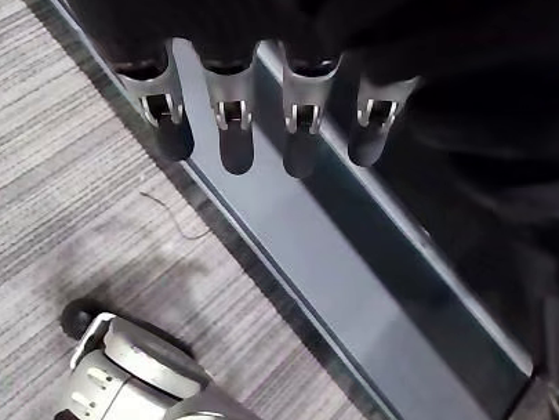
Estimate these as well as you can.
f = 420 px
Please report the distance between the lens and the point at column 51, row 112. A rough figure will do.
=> Approx. 61cm
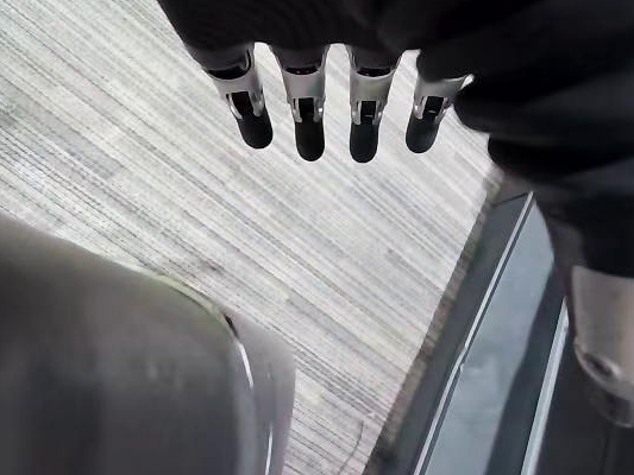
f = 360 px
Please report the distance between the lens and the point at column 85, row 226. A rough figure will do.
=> Approx. 54cm
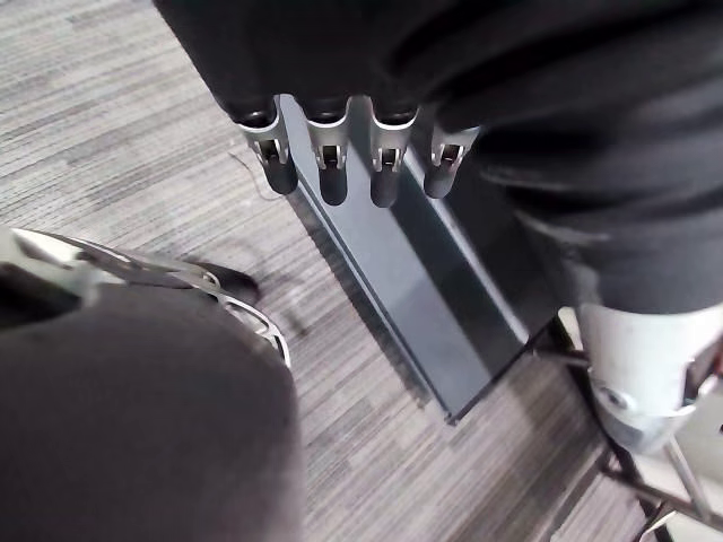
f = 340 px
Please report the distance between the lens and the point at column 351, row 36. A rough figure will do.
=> Approx. 7cm
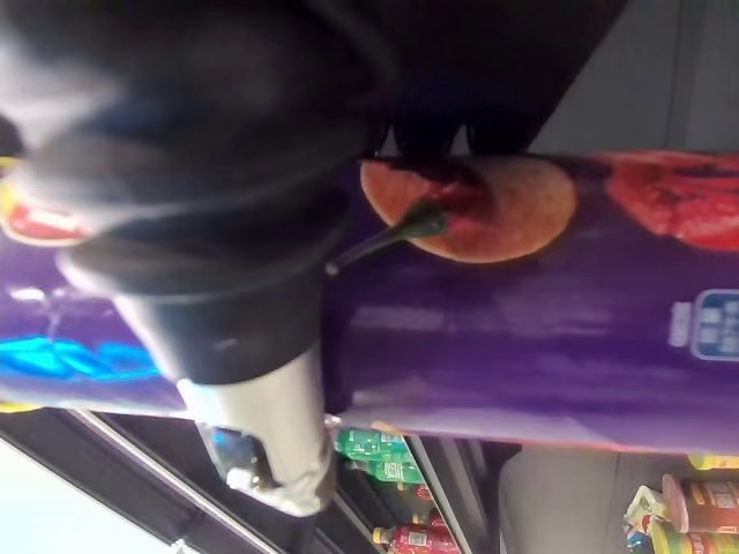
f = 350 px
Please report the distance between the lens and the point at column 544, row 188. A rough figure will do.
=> Approx. 7cm
